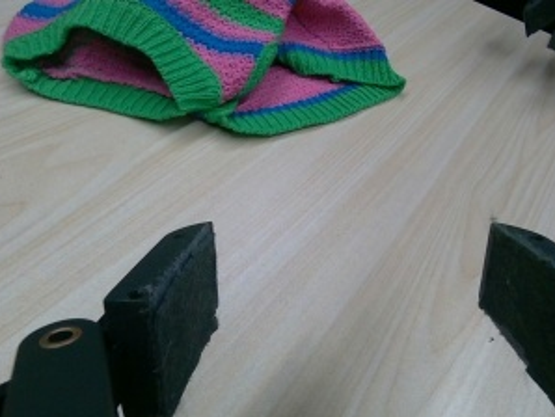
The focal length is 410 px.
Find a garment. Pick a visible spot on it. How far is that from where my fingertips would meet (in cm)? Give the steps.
Where the fingertips would meet: at (349, 250), depth ≈ 11.4 cm
Garment: at (200, 58), depth ≈ 21.1 cm
Ahead = object depth − fingertip depth = 21.1 − 11.4 = 9.7 cm
Right of the fingertips ≈ -7.0 cm
Down from the fingertips ≈ -9.4 cm
Distance = √(ahead² + right² + down²) = √(9.7² + (-7.0)² + (-9.4)²) = 15.2 cm
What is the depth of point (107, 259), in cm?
15.8
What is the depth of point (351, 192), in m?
0.206
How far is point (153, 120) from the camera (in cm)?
21.3
